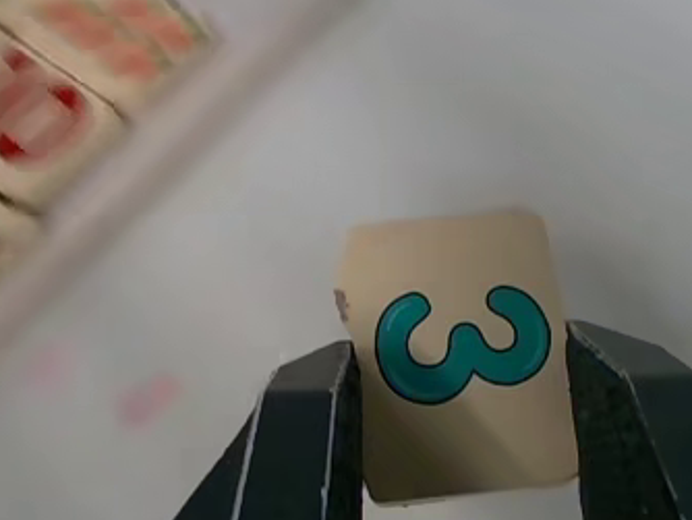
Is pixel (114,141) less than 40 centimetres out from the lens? yes
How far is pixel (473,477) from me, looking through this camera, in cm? 9.2 centimetres
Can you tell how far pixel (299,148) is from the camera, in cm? 17.4 centimetres
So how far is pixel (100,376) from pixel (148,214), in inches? 1.4 inches
